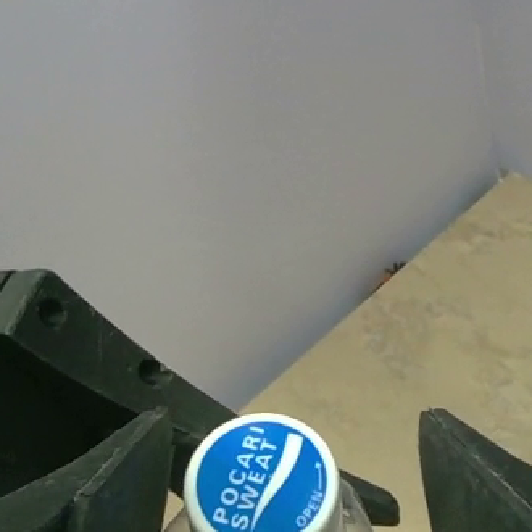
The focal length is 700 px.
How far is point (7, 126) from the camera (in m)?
0.548
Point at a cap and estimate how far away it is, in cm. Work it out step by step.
Position in the image: (261, 477)
Edges: (190, 520), (339, 504)
Apparent span = √((339 - 190)² + (520 - 504)²) = 150 px
Actual span ≈ 2.8 cm
Distance from the camera = focal length · actual span / apparent span = 700 · 2.8 / 150 = 13.1 cm
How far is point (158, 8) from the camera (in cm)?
58.6
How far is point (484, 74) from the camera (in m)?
0.855
